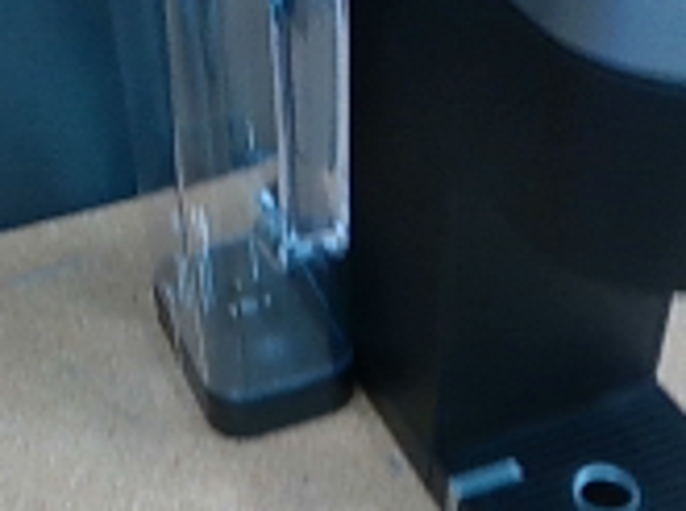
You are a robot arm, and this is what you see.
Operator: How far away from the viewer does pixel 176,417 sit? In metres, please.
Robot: Somewhere near 0.626 m.
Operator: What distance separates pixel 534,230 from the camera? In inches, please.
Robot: The camera is 16.4 in from pixel 534,230.
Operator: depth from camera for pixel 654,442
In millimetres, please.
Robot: 573 mm.
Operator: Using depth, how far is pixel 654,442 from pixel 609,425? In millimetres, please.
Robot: Around 21 mm, point to point.
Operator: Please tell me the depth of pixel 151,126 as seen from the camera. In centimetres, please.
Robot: Somewhere near 54.5 cm.
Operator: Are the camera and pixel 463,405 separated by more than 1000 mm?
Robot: No
